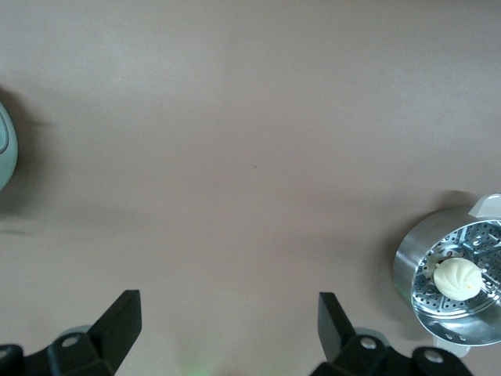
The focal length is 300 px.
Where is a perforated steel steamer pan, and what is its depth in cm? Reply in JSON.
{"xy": [451, 327], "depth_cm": 57.2}
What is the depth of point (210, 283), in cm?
60.6
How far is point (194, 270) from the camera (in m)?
0.600
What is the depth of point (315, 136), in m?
0.533
